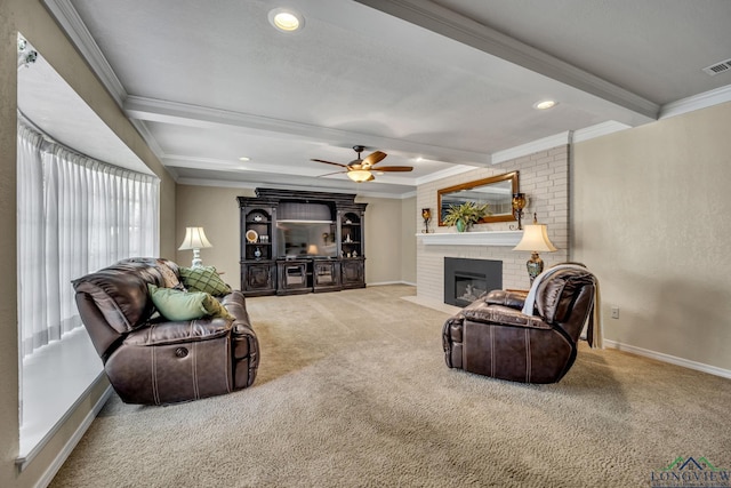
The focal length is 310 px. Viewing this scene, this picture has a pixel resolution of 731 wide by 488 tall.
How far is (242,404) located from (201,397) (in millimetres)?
320

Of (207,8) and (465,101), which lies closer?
(207,8)

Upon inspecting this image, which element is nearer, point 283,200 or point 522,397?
point 522,397

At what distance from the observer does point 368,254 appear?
7.84m

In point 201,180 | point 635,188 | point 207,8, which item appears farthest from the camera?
point 201,180

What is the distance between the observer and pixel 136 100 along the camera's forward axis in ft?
8.91

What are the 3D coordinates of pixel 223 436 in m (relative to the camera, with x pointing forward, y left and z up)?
(1.83, 0.84, -1.13)

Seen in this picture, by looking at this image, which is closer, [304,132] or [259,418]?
[259,418]

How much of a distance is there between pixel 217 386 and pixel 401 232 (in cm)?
649

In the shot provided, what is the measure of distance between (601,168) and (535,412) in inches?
111

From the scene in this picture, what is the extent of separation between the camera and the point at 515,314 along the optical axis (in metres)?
2.44

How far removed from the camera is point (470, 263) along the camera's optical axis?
5.13 m

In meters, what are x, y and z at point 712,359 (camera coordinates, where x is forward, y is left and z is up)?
(2.70, -3.02, -1.01)

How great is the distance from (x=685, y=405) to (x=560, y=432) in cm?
111

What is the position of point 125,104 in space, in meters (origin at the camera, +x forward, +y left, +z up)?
(2.69, 2.09, 1.21)

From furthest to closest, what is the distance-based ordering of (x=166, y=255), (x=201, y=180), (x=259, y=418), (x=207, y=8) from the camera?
(x=201, y=180) > (x=166, y=255) > (x=259, y=418) > (x=207, y=8)

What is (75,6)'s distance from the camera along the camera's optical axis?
5.44ft

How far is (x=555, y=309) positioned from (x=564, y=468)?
3.56 ft

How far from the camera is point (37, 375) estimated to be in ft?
6.67

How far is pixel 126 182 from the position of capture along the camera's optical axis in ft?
12.8

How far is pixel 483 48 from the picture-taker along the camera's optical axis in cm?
185

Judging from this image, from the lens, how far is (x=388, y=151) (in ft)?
13.1

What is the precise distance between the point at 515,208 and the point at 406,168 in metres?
1.62
